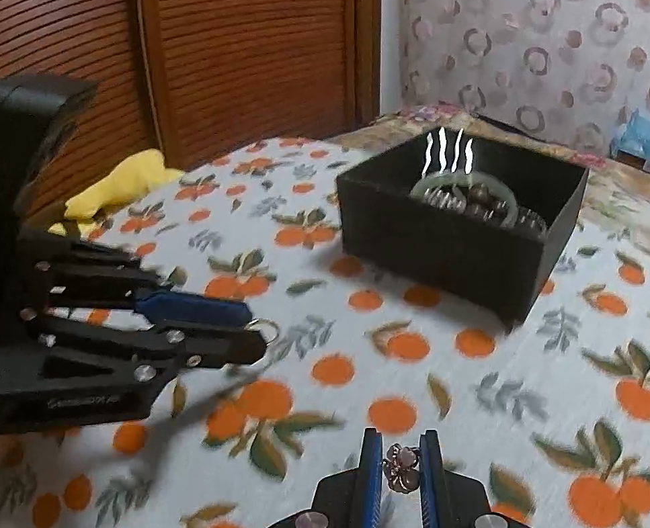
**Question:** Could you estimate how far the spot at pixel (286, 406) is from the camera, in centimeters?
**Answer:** 18.5cm.

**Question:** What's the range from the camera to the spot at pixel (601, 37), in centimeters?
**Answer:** 140.2cm.

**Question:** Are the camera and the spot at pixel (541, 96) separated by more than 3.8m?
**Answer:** Nope.

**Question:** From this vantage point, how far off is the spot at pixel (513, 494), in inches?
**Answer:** 5.2in.

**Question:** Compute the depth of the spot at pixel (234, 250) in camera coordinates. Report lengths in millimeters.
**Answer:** 302mm.

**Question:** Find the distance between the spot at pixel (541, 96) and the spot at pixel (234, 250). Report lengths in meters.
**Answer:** 2.016m.

